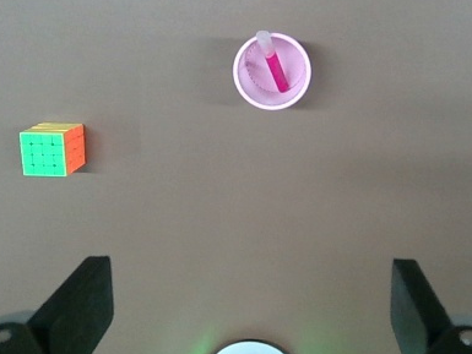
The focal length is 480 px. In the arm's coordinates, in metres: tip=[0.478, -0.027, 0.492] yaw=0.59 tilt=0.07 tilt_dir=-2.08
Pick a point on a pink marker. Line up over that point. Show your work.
Pink marker: at (262, 37)
Where the gripper would land: (297, 110)
Offset right in the image ≈ -0.034 m
Offset up in the image ≈ 0.099 m
Image right, in the arm's axes = (cos(yaw), sin(yaw)) = (cos(0.59), sin(0.59)) = (0.831, 0.556)
Image up, in the arm's axes = (-sin(yaw), cos(yaw)) = (-0.556, 0.831)
Move = offset right × image right + offset up × image up = -0.034 × (0.831, 0.556) + 0.099 × (-0.556, 0.831) = (-0.083, 0.063) m
Goal = tip + move = (0.478, -0.027) + (-0.083, 0.063) = (0.395, 0.036) m
Distance to move = √((-0.083)² + 0.063²) = 0.104 m
Lined up already (within 0.02 m)? 0.104 ≥ 0.02, so no
